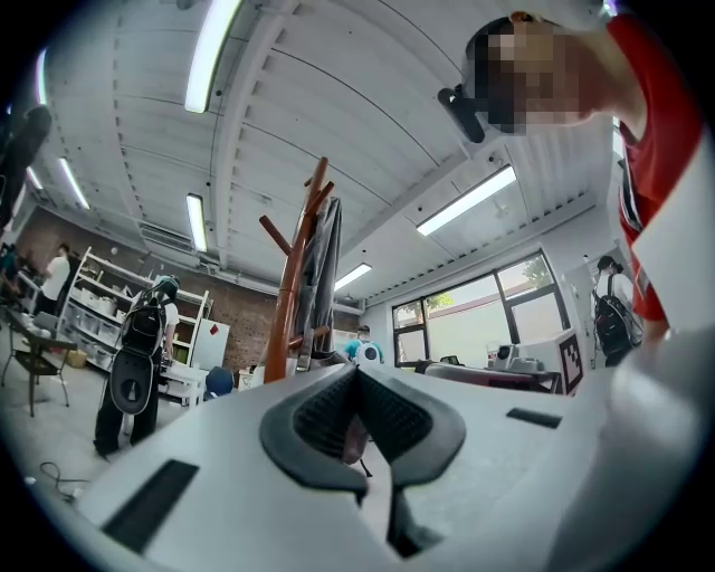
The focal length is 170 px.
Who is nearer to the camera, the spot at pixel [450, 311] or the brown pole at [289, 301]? the brown pole at [289, 301]
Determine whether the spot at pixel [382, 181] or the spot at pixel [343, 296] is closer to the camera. the spot at pixel [382, 181]
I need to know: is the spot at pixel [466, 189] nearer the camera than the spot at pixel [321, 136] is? no
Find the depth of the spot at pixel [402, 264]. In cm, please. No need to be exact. roughly 312 cm
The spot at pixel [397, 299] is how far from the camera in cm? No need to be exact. roughly 412 cm
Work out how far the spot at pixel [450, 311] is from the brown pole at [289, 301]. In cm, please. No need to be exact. roughly 354 cm
